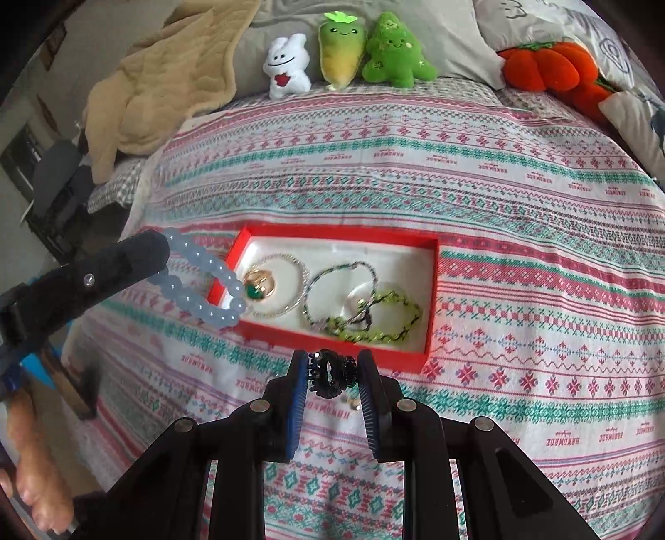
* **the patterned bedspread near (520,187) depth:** 24 centimetres
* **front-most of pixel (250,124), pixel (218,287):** pixel (218,287)
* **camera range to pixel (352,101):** 35 centimetres
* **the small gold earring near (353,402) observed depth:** 19 centimetres
